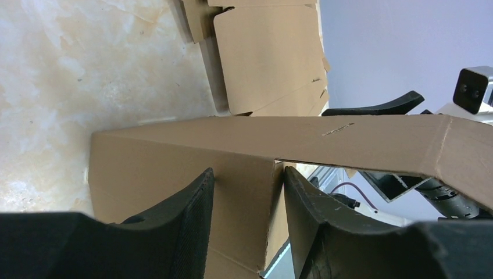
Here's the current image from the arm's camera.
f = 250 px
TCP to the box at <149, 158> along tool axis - 3.9 centimeters
